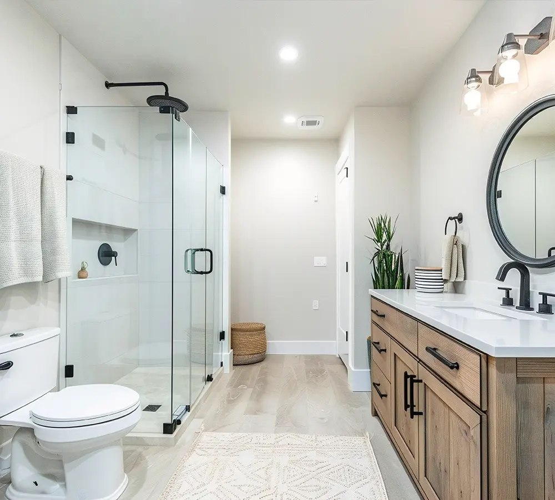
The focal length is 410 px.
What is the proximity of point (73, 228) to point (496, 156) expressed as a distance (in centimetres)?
246

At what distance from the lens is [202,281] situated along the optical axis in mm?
3117

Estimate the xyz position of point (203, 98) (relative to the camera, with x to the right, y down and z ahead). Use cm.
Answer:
(-63, -129, 345)

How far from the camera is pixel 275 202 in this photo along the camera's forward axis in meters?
4.62

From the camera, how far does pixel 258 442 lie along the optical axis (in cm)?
236

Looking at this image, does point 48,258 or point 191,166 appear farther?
point 191,166

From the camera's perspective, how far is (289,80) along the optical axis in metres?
3.04

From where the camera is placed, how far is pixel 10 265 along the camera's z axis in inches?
75.5

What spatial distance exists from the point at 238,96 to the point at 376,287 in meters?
1.93

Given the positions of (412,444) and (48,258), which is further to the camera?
(48,258)

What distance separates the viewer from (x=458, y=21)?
7.52ft

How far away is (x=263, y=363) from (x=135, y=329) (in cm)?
190

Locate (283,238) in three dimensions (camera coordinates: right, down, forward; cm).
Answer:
(7, -14, 462)

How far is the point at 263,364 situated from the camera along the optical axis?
4.16 meters

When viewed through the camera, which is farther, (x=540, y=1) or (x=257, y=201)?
(x=257, y=201)

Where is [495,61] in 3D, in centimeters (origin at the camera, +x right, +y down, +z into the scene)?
(112, -97, 208)

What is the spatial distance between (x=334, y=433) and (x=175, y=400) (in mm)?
997

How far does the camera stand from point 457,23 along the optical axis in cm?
231

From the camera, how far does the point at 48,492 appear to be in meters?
1.77

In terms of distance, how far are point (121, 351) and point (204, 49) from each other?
78.8 inches

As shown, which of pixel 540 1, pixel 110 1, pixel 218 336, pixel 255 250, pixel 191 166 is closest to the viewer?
pixel 540 1

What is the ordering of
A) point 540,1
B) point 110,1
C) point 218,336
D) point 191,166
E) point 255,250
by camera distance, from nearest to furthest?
point 540,1, point 110,1, point 191,166, point 218,336, point 255,250

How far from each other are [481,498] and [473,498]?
2.1 inches
